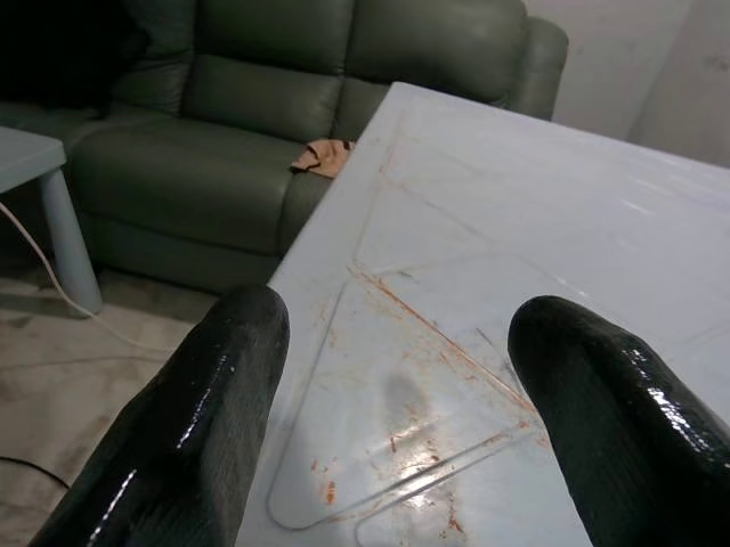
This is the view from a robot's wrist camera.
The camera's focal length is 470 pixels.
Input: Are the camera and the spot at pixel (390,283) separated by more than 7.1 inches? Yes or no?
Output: Yes.
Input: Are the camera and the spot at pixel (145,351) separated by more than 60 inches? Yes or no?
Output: No.
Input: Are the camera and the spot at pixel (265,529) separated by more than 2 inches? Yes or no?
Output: Yes.
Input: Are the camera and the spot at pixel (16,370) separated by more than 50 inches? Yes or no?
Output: No.
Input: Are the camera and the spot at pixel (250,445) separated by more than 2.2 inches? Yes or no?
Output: Yes.
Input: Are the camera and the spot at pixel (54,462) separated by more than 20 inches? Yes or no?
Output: Yes.
